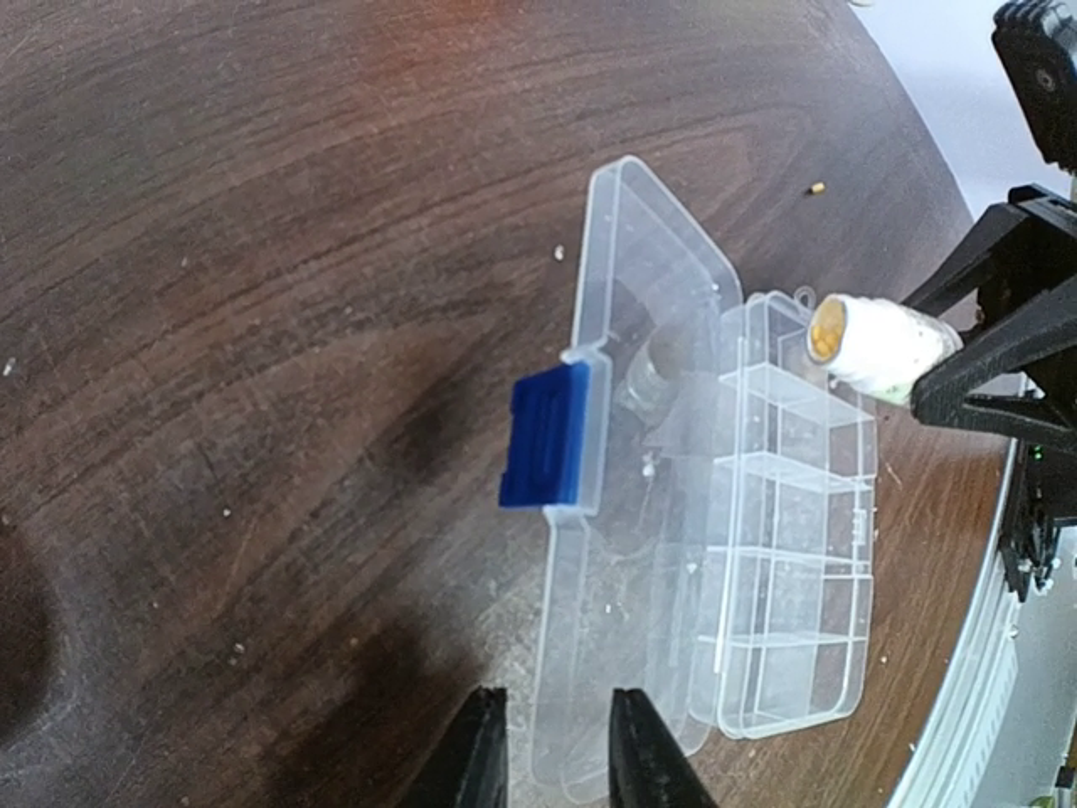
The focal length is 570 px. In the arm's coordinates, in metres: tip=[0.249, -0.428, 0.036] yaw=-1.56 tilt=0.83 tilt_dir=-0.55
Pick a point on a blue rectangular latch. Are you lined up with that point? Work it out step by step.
Blue rectangular latch: at (541, 475)
Going straight down, the gripper lands at: (557, 713)
Gap right in the picture ≈ -0.010 m
Gap up in the picture ≈ 0.042 m
Picture right, in the arm's axes = (cos(yaw), sin(yaw)) = (cos(-1.56), sin(-1.56)) = (0.011, -1.000)
Picture up, in the arm's axes = (-sin(yaw), cos(yaw)) = (1.000, 0.011)
Move = gap right × picture right + gap up × picture up = -0.010 × (0.011, -1.000) + 0.042 × (1.000, 0.011) = (0.042, 0.010) m
Goal = tip + move = (0.249, -0.428) + (0.042, 0.010) = (0.291, -0.418) m
Distance to move = √(0.042² + 0.010²) = 0.043 m
Lined up (within 0.02 m)? 0.043 ≥ 0.02, so no
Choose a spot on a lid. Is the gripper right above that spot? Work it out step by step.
Lid: at (663, 450)
Going straight down, the gripper lands at: (557, 713)
Gap right in the picture ≈ 0.032 m
Gap up in the picture ≈ 0.054 m
Picture right, in the arm's axes = (cos(yaw), sin(yaw)) = (cos(-1.56), sin(-1.56)) = (0.011, -1.000)
Picture up, in the arm's axes = (-sin(yaw), cos(yaw)) = (1.000, 0.011)
Move = gap right × picture right + gap up × picture up = 0.032 × (0.011, -1.000) + 0.054 × (1.000, 0.011) = (0.054, -0.031) m
Goal = tip + move = (0.249, -0.428) + (0.054, -0.031) = (0.303, -0.459) m
Distance to move = √(0.054² + (-0.031)²) = 0.062 m
Lined up (within 0.02 m)? 0.062 ≥ 0.02, so no
